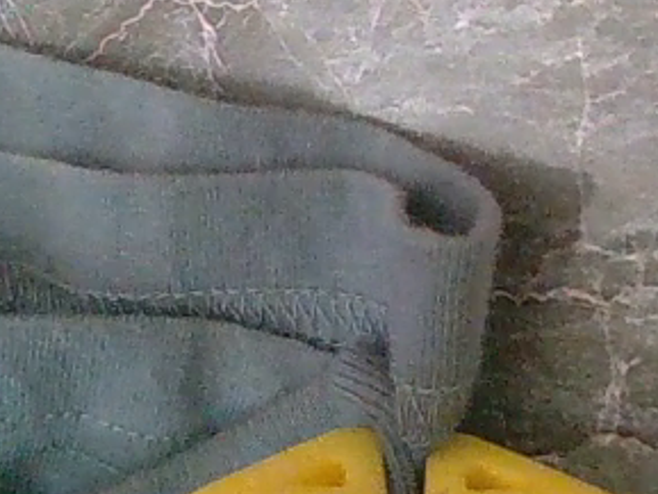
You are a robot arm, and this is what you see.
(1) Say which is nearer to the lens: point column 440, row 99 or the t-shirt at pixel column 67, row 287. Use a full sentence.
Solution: Of point column 440, row 99 and the t-shirt at pixel column 67, row 287, the one in front from the camera's view is point column 440, row 99.
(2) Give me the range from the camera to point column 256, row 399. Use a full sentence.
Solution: The z-distance from the camera to point column 256, row 399 is 4.3 in.
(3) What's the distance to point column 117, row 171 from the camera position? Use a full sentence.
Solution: The distance from the camera to point column 117, row 171 is 4.7 in.
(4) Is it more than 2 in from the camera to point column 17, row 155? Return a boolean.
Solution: true
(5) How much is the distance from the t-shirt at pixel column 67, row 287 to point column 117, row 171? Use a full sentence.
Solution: The segment joining the t-shirt at pixel column 67, row 287 and point column 117, row 171 has a length of 0.7 in.
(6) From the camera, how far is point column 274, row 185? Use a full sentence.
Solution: From the viewpoint of this photo, point column 274, row 185 is 4.1 in away.
